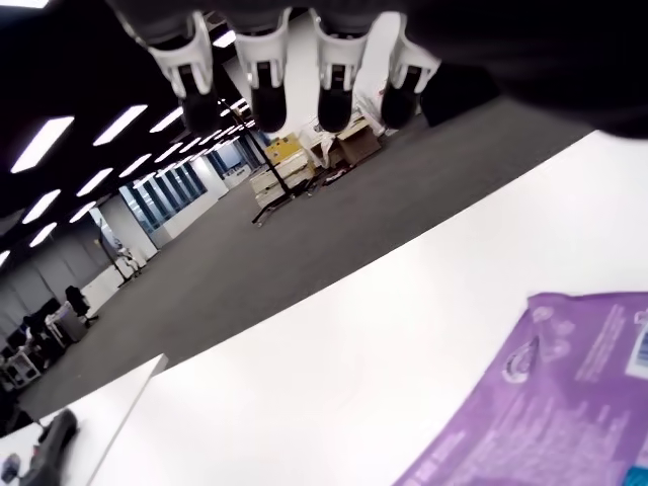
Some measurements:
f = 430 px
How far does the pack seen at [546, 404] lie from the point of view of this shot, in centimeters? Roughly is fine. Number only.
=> 9
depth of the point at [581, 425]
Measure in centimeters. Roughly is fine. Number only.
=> 7
